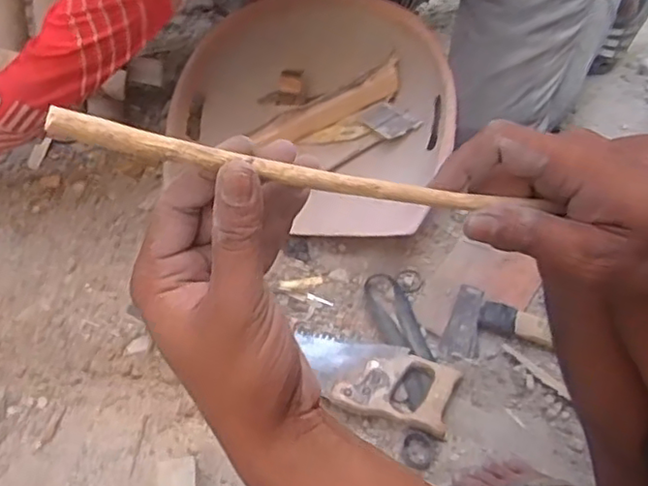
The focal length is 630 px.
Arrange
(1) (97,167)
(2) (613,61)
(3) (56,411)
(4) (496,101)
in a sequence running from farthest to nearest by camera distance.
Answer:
(2) (613,61) > (1) (97,167) > (4) (496,101) > (3) (56,411)

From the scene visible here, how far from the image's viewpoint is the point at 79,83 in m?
0.780

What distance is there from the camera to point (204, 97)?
1071 millimetres

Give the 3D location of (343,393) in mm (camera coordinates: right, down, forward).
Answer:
(23, 178, 743)

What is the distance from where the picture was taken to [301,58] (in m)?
1.051

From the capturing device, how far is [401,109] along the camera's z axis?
3.306 ft

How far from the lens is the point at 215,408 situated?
0.894 ft

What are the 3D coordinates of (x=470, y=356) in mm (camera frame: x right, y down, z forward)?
(185, 144, 799)

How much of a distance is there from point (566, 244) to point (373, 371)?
506 millimetres

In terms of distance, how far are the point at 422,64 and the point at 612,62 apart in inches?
16.15

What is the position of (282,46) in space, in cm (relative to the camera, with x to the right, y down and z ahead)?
(-6.9, -32.4, 104.0)

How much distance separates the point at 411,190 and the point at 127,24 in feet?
1.895

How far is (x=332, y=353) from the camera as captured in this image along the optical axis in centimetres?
78.5

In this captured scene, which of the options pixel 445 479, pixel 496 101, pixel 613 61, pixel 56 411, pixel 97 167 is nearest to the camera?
pixel 445 479

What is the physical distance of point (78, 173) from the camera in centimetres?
100.5

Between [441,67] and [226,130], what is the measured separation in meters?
0.389

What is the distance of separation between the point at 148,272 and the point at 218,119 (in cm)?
85.1

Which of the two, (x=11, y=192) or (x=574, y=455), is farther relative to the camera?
(x=11, y=192)

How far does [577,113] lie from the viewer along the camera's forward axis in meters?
1.086

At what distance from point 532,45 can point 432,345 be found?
17.15 inches

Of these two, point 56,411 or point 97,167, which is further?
point 97,167

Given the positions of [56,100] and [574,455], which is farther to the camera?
[56,100]

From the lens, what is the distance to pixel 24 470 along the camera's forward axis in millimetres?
717
